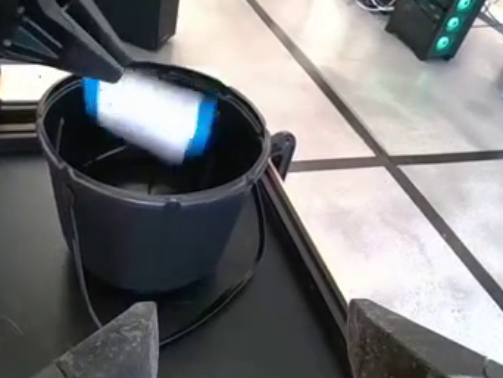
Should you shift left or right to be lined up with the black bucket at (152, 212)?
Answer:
Relative to the end effector, the black bucket at (152, 212) falls on the left.
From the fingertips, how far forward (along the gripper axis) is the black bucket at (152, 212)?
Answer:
The remaining forward travel before the fingers are even with the black bucket at (152, 212) is 0.202 m.
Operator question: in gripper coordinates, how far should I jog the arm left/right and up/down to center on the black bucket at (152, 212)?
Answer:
Aligning the claw with the black bucket at (152, 212) in the end effector's frame takes 0.044 m left and 0.033 m down.
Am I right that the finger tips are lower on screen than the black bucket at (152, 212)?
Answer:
Yes.
